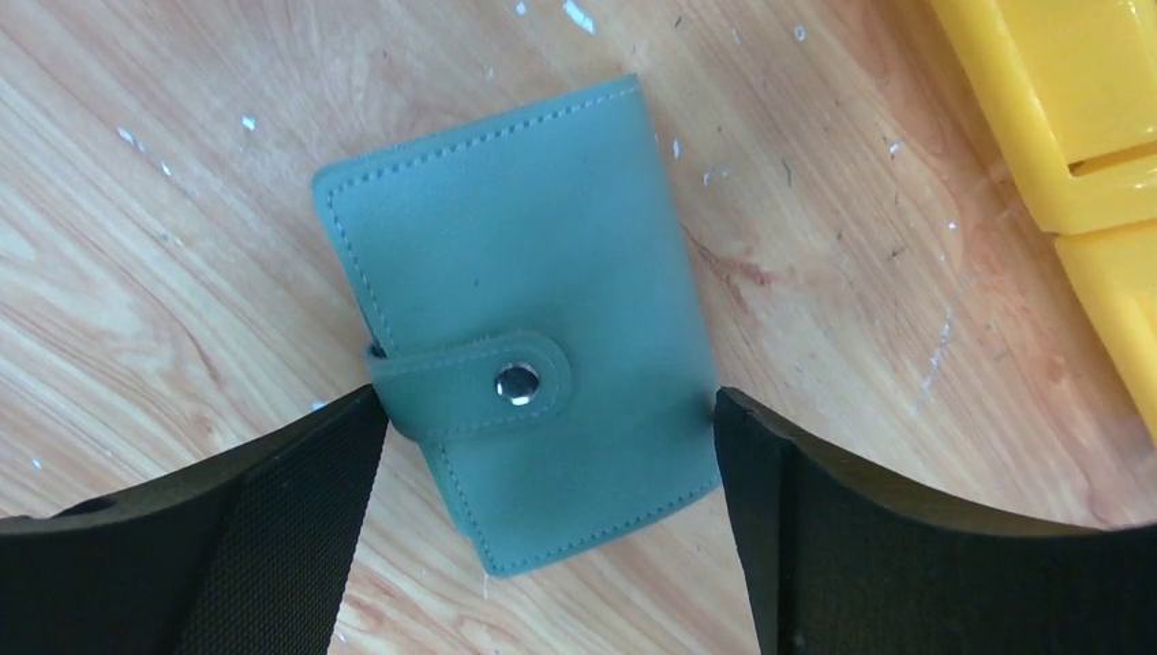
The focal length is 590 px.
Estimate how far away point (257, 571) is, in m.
0.088
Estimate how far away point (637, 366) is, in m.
0.134
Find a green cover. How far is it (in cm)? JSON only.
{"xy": [500, 224], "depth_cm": 12.0}
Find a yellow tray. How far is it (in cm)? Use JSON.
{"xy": [1058, 55], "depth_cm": 11.3}
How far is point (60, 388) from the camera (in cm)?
14.1
